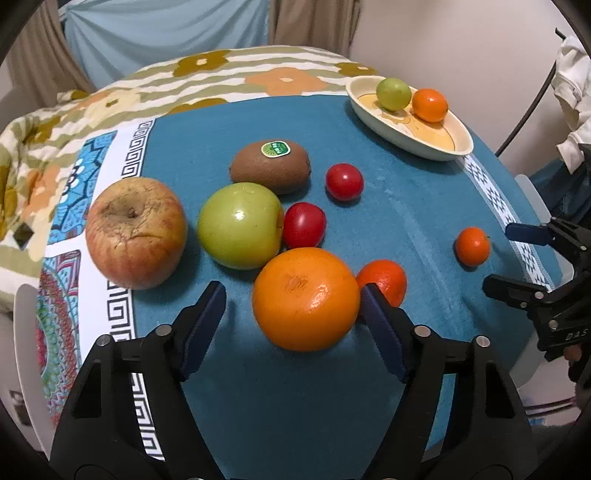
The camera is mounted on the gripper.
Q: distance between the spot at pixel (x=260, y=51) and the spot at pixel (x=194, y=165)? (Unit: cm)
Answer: 100.5 centimeters
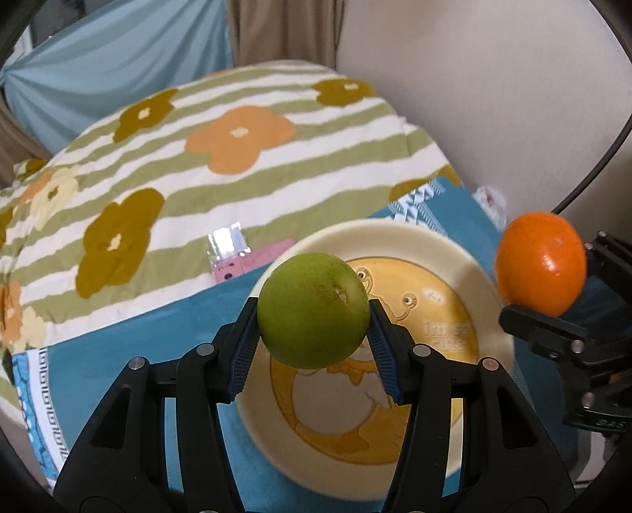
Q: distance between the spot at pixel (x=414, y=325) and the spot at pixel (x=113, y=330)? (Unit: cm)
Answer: 25.5 centimeters
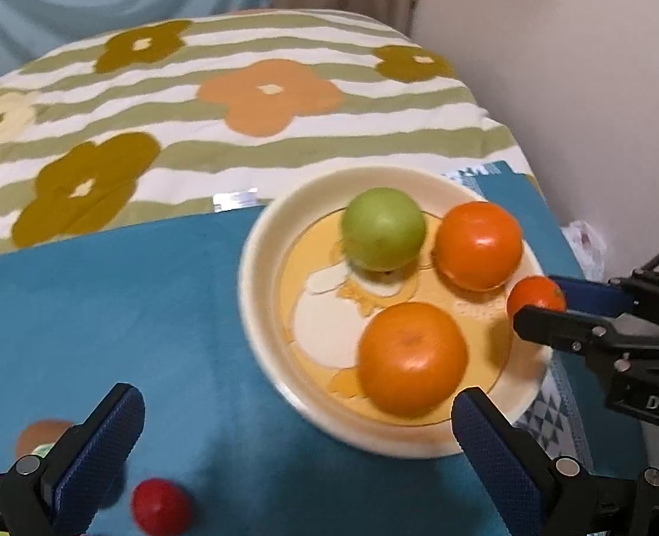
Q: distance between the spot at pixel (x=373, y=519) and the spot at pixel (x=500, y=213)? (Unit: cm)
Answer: 19.7 centimeters
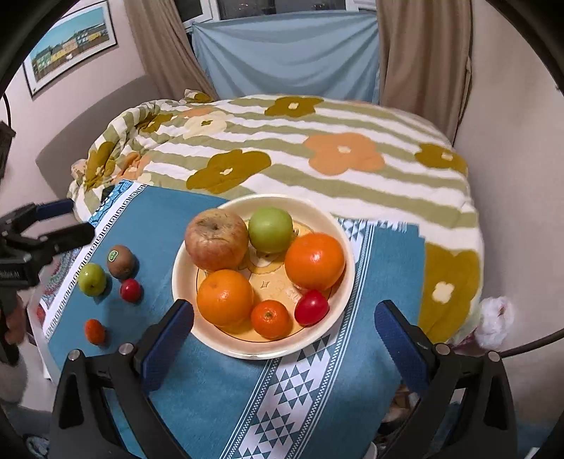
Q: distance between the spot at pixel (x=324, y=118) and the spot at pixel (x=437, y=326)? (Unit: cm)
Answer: 86.9 centimeters
